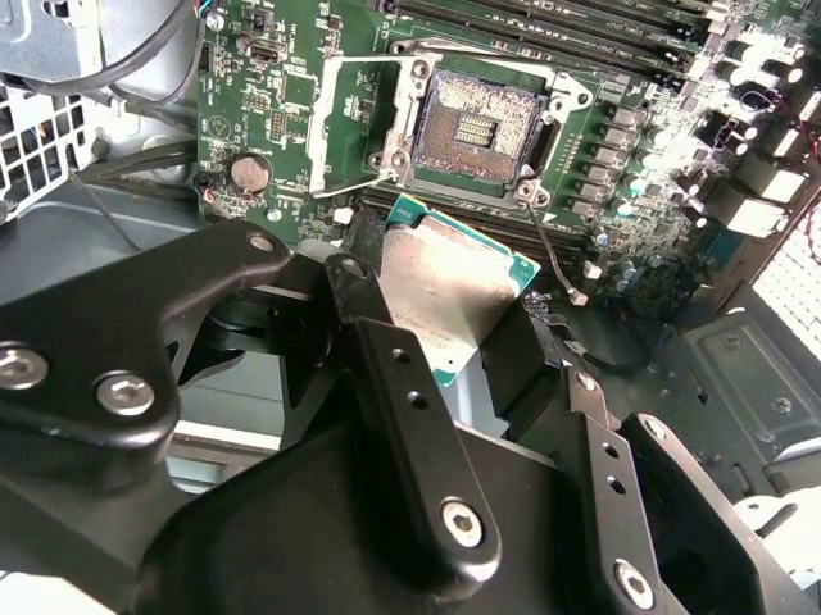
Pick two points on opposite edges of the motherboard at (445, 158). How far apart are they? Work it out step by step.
Physical size ≈ 31.4 cm
Endpoints: (199, 158), (807, 158)
Size in the image = 807 - 199 = 608 px
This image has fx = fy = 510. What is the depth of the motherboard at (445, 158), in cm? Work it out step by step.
Distance from the camera = focal length × physical size / size in the image = 510 × 31.4 / 608 = 26.3 cm
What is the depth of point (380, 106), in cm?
25.9
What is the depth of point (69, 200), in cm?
28.5
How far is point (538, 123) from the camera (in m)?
0.259
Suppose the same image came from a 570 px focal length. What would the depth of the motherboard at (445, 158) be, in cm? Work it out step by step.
Distance from the camera = focal length × physical size / size in the image = 570 × 31.4 / 608 = 29.4 cm
